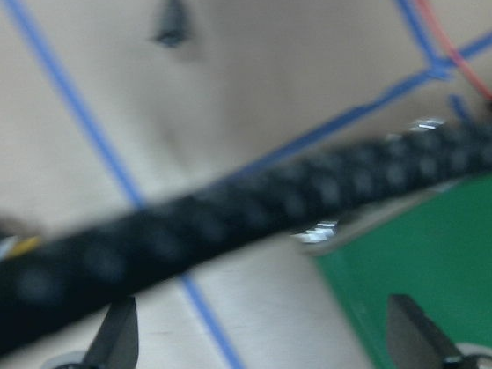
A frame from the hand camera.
Q: how far sideways is the green tray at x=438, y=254 from the tool tip
Report lengths in centimeters. Format: JSON Use signs: + is right.
A: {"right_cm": 10.8}
Q: how far do the fingers have to go forward to get to the green tray
Report lengths in centimeters. Format: JSON
A: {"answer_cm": 7.4}
